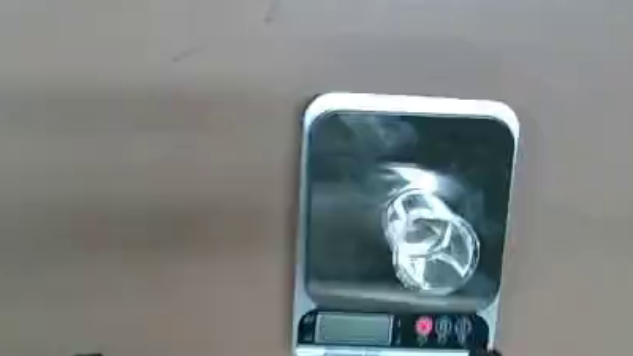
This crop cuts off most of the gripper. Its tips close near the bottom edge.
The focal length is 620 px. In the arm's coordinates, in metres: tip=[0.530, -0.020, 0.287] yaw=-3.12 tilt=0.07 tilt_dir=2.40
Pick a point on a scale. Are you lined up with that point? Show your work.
Scale: pixel (407, 176)
Spot straight below the gripper: (294, 152)
Error right in the image ≈ 0.074 m
Error up in the image ≈ -0.011 m
Image right, in the arm's axes = (cos(yaw), sin(yaw)) = (cos(-3.12), sin(-3.12)) = (-1.000, -0.022)
Image up, in the arm's axes = (-sin(yaw), cos(yaw)) = (0.022, -1.000)
Move = error right * image right + error up * image up = 0.074 * (-1.000, -0.022) + (-0.011) * (0.022, -1.000) = (-0.074, 0.009) m
Target = tip + move = (0.530, -0.020) + (-0.074, 0.009) = (0.456, -0.011) m
Length of the move = sqrt((-0.074)^2 + 0.009^2) = 0.075 m
Lined up (within 0.02 m)? 0.075 >= 0.02, so no
